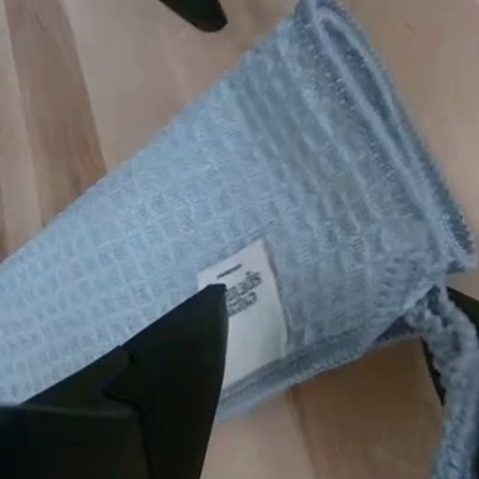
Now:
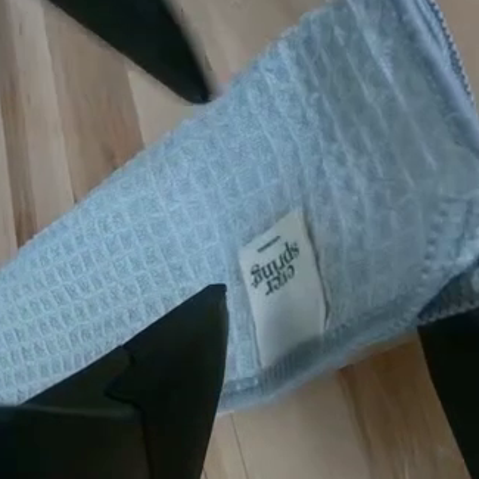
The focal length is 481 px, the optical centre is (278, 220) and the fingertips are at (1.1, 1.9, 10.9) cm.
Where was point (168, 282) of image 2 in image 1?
[131, 303]
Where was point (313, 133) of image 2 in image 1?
[261, 170]
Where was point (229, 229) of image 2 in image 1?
[184, 254]
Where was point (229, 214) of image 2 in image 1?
[183, 240]
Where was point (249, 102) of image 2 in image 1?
[198, 139]
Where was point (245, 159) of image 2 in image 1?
[198, 191]
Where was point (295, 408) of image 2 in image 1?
[249, 425]
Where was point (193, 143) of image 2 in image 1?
[148, 173]
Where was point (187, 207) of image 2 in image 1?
[145, 232]
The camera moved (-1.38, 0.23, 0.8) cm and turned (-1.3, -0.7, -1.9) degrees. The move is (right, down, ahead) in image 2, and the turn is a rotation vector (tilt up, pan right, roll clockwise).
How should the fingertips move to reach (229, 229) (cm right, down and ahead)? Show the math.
Same point in image 1: (184, 254)
Lens distortion: small
Without the rotation = (184, 254) rotated by (1.3, 0.7, 1.9) degrees = (189, 240)
Disparity in x = 189 - 229 = -40 px
Pixels from centre = 189 - 278 = -89 px
Depth = (focal length * move right - pixels from centre * move ahead) / disparity = (481 * (-1.38) - (-89) * 0.8) / (-40) = (-663.78 - (-71.2)) / (-40) = -592.58 / (-40) = 14.8 cm
Right of the camera = (x - centre x) * depth / focal length = (229 - 278) * 14.8 / 481 = -1.5 cm
Down from the camera = (y - centre y) * depth / focal length = (229 - 220) * 14.8 / 481 = 0.3 cm
Offset = (right, down, depth) - fingertips = (-1.5, 0.3, 14.8) - (1.1, 1.9, 10.9) = (-2.6, -1.6, 3.9) cm
Would the fingertips close on that exact spot? no
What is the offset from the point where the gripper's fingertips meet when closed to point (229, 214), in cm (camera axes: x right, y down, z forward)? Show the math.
Same point in image 1: (183, 240)
Lens distortion: small
Without the rotation = (183, 240) rotated by (1.3, 0.7, 1.9) degrees = (189, 226)
Disparity in x = 189 - 229 = -40 px
Pixels from centre = 189 - 278 = -89 px
Depth = (focal length * move right - pixels from centre * move ahead) / disparity = (481 * (-1.38) - (-89) * 0.8) / (-40) = (-663.78 - (-71.2)) / (-40) = -592.58 / (-40) = 14.8 cm
Right of the camera = (x - centre x) * depth / focal length = (229 - 278) * 14.8 / 481 = -1.5 cm
Down from the camera = (y - centre y) * depth / focal length = (214 - 220) * 14.8 / 481 = -0.2 cm
Offset = (right, down, depth) - fingertips = (-1.5, -0.2, 14.8) - (1.1, 1.9, 10.9) = (-2.6, -2.1, 3.9) cm
Would the fingertips close on that exact spot? no
